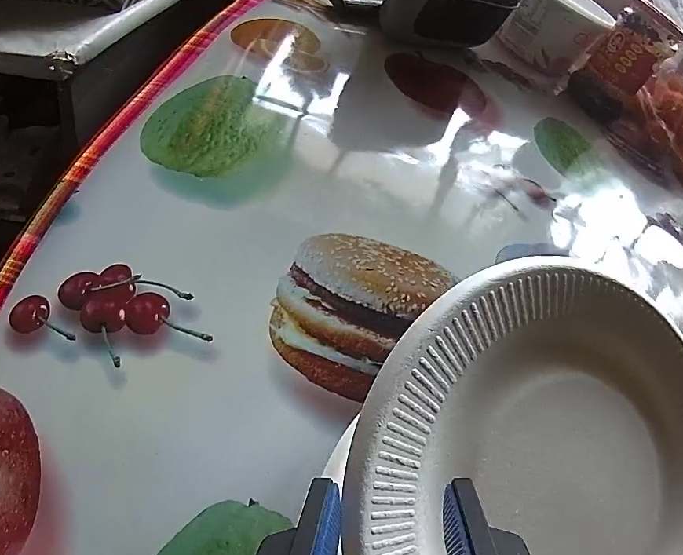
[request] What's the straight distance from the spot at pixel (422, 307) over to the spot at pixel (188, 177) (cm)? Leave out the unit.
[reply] 12.8
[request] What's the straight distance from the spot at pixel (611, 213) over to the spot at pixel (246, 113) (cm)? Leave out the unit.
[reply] 26.2
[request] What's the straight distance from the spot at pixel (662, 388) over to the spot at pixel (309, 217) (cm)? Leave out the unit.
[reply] 17.5
